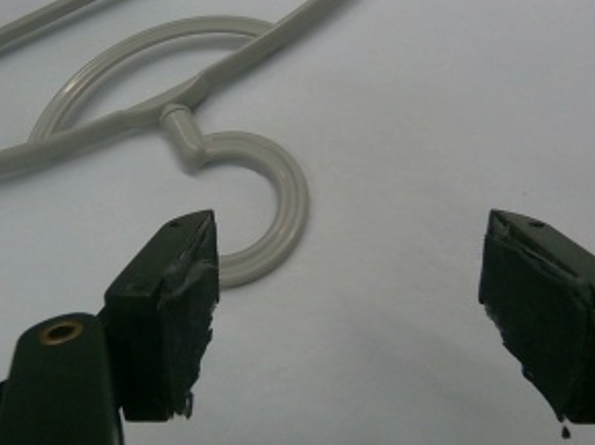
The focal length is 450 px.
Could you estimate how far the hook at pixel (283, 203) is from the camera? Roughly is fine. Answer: 0.18 m.
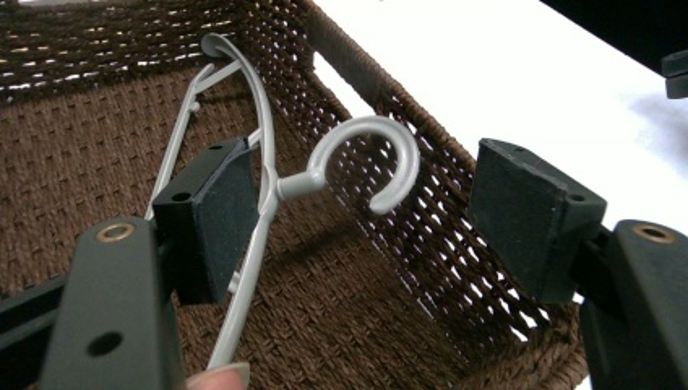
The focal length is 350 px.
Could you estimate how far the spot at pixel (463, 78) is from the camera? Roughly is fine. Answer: 0.42 m.
